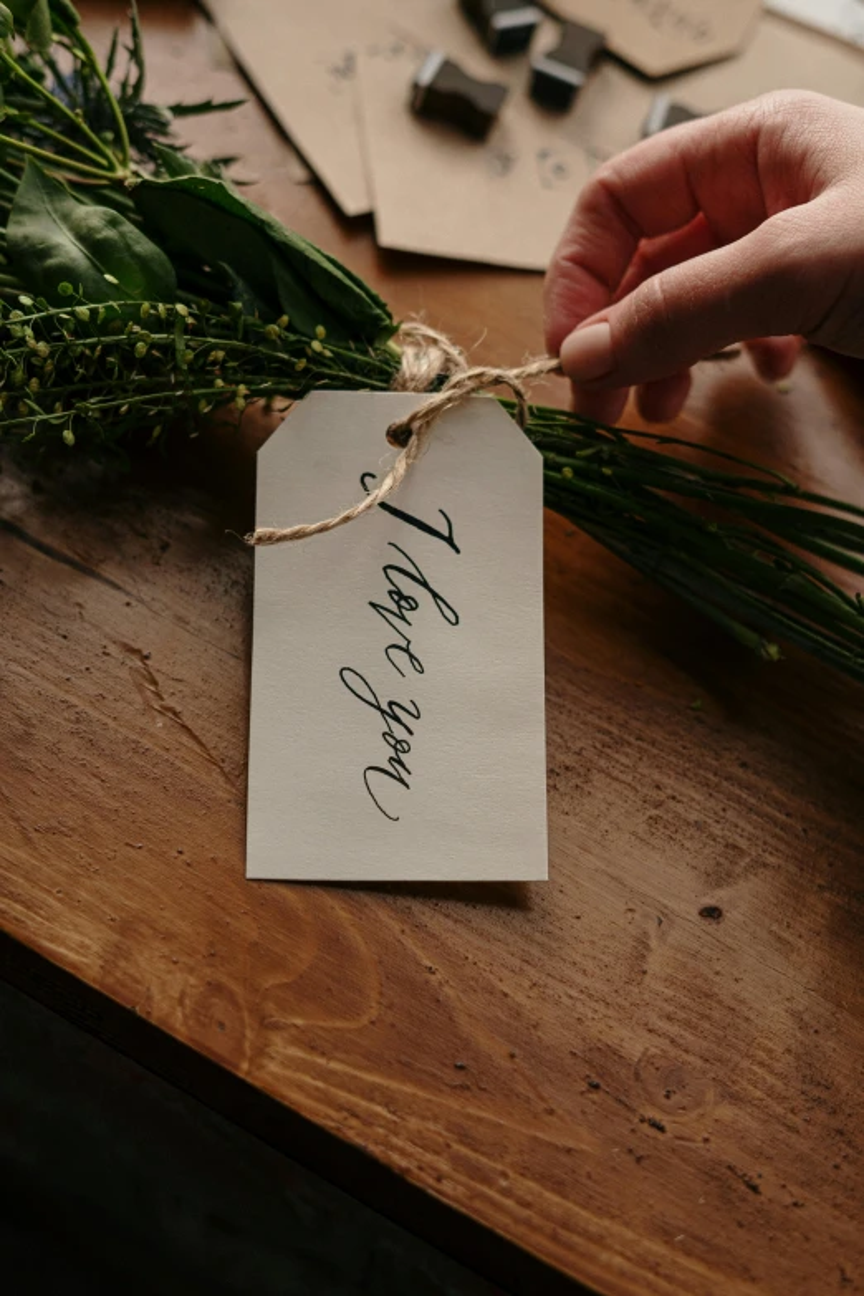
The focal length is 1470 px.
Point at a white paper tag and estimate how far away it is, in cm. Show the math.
Pixel: (399, 651)
Endpoints: (396, 879), (403, 396)
Span in the image = √((403 - 396)² + (879 - 396)²) = 483 px
True span ≈ 11.6 cm
Distance from the camera = focal length · true span / span in the image = 1470 · 11.6 / 483 = 35.3 cm
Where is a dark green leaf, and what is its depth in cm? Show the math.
Pixel: (262, 255)
Endpoints: (136, 186), (388, 335)
Span in the image = √((388 - 136)² + (335 - 186)²) = 293 px
True span ≈ 7.1 cm
Distance from the camera = focal length · true span / span in the image = 1470 · 7.1 / 293 = 35.6 cm
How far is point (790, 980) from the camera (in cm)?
35.7
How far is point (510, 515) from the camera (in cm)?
35.8
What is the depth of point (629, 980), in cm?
35.3
